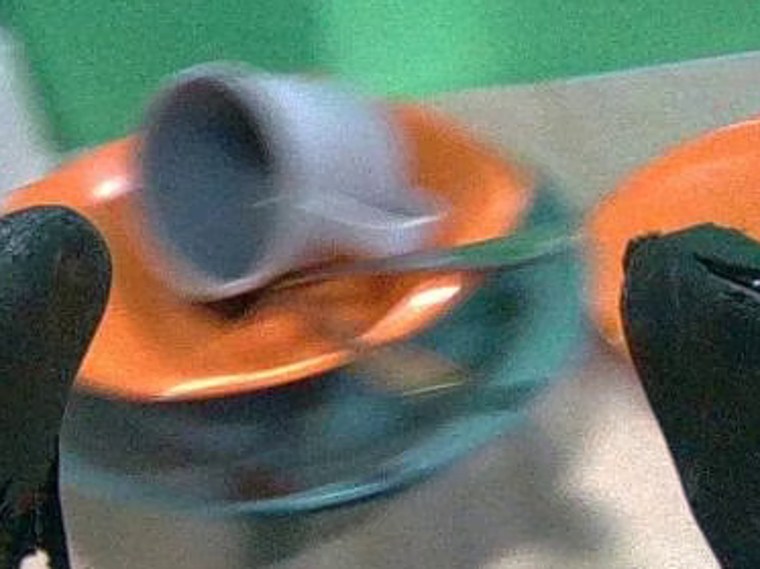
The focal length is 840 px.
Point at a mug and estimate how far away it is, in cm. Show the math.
Pixel: (274, 174)
Opposite edges: (255, 70), (304, 264)
Size in the image = sqrt((304 - 255)^2 + (264 - 70)^2) = 200 px
Actual size: about 6.7 cm
Distance from the camera = focal length * actual size / size in the image = 840 * 6.7 / 200 = 28.1 cm
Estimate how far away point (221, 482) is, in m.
0.251
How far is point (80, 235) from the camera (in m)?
0.093
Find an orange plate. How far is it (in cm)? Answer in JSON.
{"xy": [159, 347], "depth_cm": 29.6}
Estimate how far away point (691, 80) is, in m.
0.461
